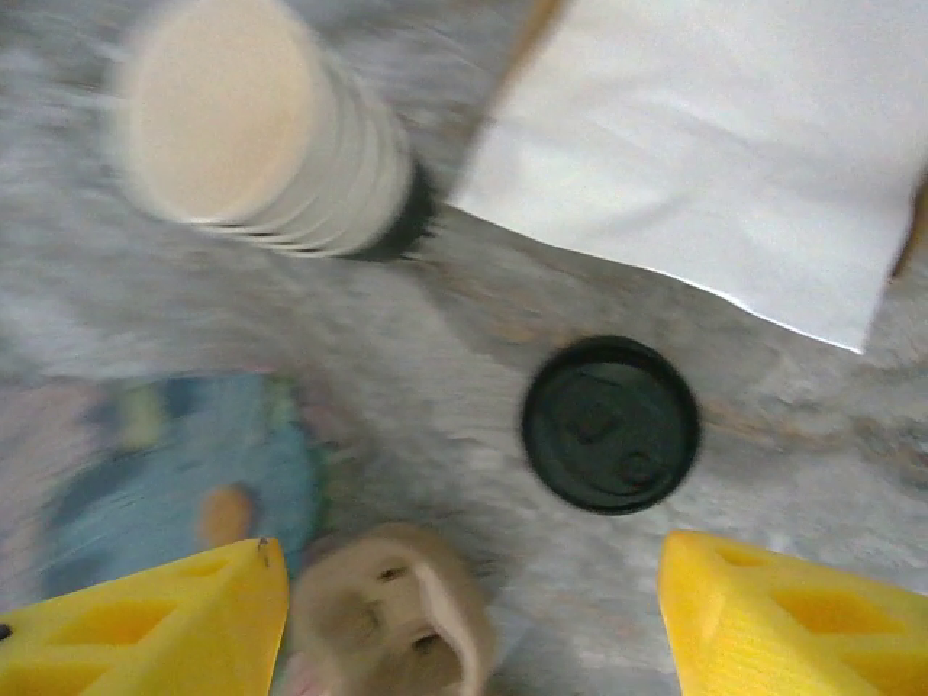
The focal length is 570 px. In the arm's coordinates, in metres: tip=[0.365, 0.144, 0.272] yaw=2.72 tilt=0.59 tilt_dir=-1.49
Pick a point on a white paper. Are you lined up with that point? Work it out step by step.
White paper: at (727, 145)
Where the gripper would land: (589, 446)
Gap right in the picture ≈ 0.071 m
Gap up in the picture ≈ 0.147 m
Picture right, in the arm's axes = (cos(yaw), sin(yaw)) = (cos(2.72), sin(2.72)) = (-0.912, 0.409)
Picture up, in the arm's axes = (-sin(yaw), cos(yaw)) = (-0.409, -0.912)
Move = gap right × picture right + gap up × picture up = 0.071 × (-0.912, 0.409) + 0.147 × (-0.409, -0.912) = (-0.125, -0.105) m
Target = tip + move = (0.365, 0.144) + (-0.125, -0.105) = (0.240, 0.039) m
Distance to move = √((-0.125)² + (-0.105)²) = 0.163 m
Lined up (within 0.02 m)? 0.163 ≥ 0.02, so no
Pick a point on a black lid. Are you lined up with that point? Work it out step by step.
Black lid: at (611, 416)
Where the gripper would land: (589, 446)
Gap right in the picture ≈ 0.011 m
Gap up in the picture ≈ 0.015 m
Picture right, in the arm's axes = (cos(yaw), sin(yaw)) = (cos(2.72), sin(2.72)) = (-0.912, 0.409)
Picture up, in the arm's axes = (-sin(yaw), cos(yaw)) = (-0.409, -0.912)
Move = gap right × picture right + gap up × picture up = 0.011 × (-0.912, 0.409) + 0.015 × (-0.409, -0.912) = (-0.016, -0.009) m
Target = tip + move = (0.365, 0.144) + (-0.016, -0.009) = (0.349, 0.135) m
Distance to move = √((-0.016)² + (-0.009)²) = 0.018 m
Lined up (within 0.02 m)? 0.018 < 0.02, so yes
